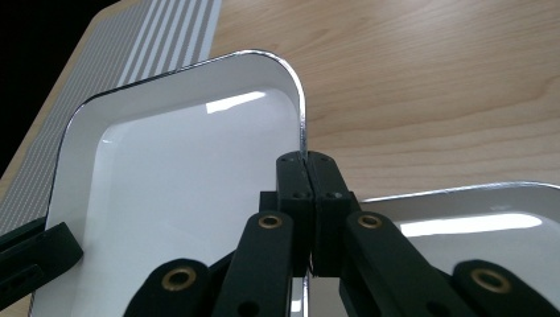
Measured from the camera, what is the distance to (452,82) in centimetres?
18.6

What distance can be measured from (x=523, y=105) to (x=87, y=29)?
65.4 centimetres

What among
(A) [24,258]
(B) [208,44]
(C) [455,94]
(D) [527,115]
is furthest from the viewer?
(B) [208,44]

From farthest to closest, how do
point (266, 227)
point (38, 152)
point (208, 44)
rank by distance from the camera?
point (38, 152) → point (208, 44) → point (266, 227)

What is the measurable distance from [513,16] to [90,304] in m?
0.31

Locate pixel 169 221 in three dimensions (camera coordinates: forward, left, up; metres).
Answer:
(0.157, 0.060, -0.035)

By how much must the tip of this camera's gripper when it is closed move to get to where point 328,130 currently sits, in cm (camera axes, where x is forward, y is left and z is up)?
(9.7, -2.7, 2.7)

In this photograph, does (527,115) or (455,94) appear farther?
(455,94)

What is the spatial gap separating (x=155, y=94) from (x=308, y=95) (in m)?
0.12

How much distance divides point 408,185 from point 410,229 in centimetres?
2.7

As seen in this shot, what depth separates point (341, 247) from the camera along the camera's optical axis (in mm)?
76

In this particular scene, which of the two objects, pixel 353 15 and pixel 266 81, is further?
pixel 353 15

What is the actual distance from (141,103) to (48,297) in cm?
10.9

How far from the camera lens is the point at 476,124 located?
0.17m

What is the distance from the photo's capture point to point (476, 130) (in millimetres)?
167

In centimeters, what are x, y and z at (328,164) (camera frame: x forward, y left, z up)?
(9.3, -1.6, -0.2)

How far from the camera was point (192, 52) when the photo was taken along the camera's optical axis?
337 mm

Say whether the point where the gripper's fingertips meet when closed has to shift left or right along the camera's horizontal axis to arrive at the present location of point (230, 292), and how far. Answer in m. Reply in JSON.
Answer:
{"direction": "left", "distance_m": 0.017}

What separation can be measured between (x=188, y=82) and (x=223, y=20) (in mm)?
225

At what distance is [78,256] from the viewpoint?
15.2 centimetres

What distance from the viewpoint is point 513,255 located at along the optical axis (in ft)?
0.43

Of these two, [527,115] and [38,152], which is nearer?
[527,115]

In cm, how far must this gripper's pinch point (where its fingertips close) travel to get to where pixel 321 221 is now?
3.9

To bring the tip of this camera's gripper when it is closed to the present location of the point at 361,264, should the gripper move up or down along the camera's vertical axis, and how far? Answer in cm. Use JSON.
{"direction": "down", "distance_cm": 1.6}

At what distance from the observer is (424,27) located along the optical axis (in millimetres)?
215

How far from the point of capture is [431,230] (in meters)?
0.15

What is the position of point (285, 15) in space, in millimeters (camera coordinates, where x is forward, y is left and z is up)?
(293, -7, 147)
